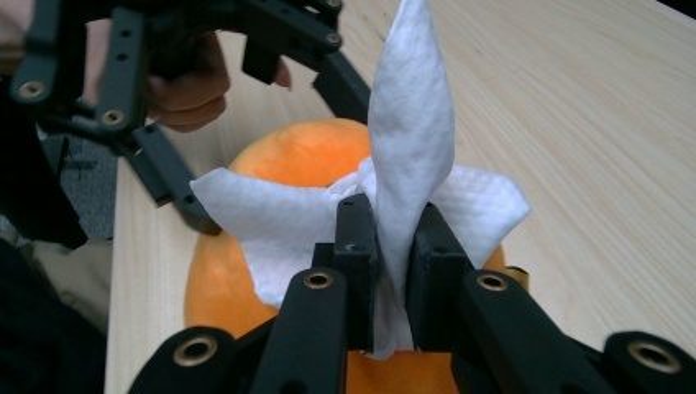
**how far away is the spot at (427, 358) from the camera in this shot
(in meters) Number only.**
0.09

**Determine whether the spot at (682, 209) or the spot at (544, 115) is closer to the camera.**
spot at (682, 209)

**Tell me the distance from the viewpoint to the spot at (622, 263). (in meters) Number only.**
0.21

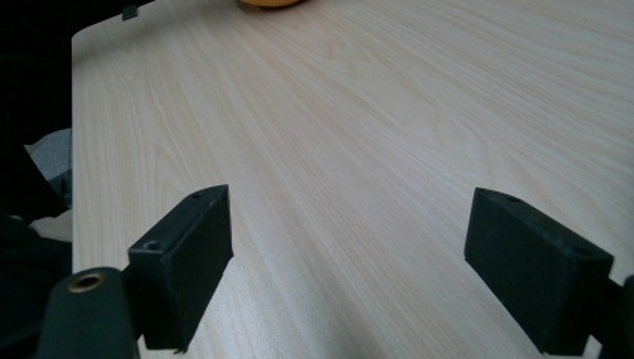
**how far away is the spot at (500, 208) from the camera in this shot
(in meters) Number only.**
0.09

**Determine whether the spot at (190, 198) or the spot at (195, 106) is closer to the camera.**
spot at (190, 198)

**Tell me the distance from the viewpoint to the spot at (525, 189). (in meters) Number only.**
0.17

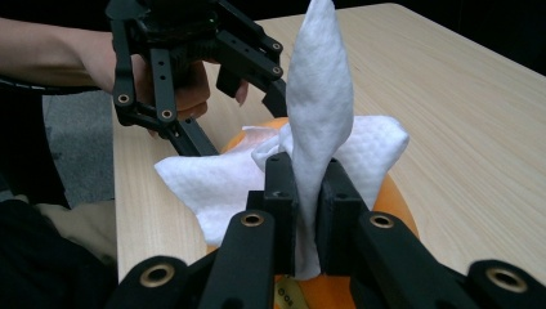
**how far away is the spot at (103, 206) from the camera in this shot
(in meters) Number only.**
0.34

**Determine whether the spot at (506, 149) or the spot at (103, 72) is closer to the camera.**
spot at (103, 72)

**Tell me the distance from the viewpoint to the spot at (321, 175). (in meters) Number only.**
0.08

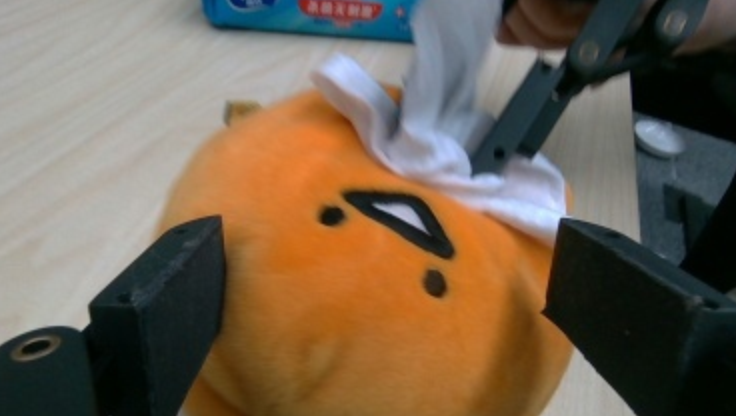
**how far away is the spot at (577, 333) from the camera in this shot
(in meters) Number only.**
0.09

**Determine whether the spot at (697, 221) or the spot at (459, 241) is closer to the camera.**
spot at (459, 241)

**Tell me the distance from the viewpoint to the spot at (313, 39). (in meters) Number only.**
0.33

